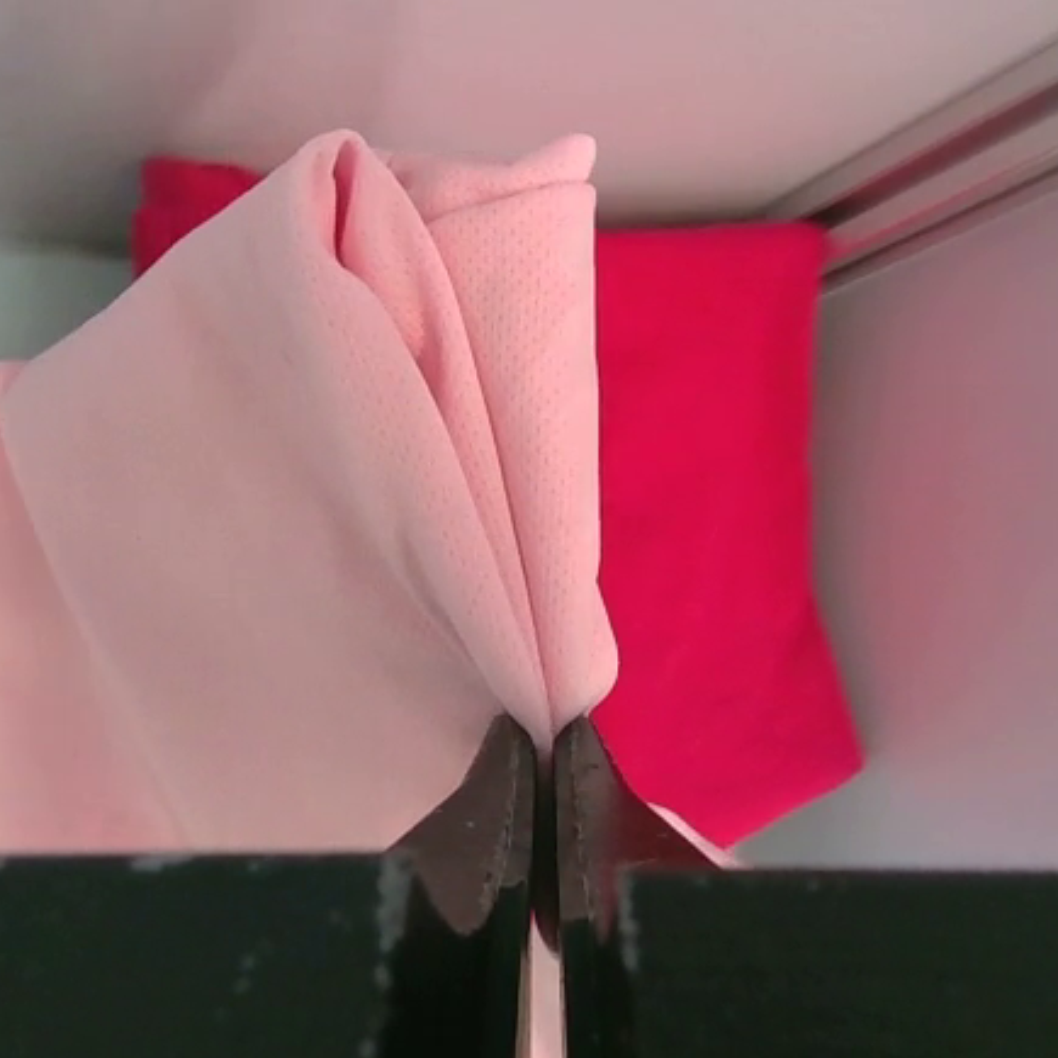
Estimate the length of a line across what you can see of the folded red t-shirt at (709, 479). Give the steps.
Real size: about 22.5 cm
Opposite edges: (692, 230), (735, 839)
Size in pixels = sqrt((735 - 692)^2 + (839 - 230)^2) = 611 px
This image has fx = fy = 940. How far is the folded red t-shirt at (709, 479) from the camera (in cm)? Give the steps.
Distance = focal length * real size / size in pixels = 940 * 22.5 / 611 = 34.6 cm
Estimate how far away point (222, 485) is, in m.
0.175
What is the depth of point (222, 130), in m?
0.234
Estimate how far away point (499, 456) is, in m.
0.145
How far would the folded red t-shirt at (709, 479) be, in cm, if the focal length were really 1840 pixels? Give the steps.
Distance = focal length * real size / size in pixels = 1840 * 22.5 / 611 = 67.8 cm
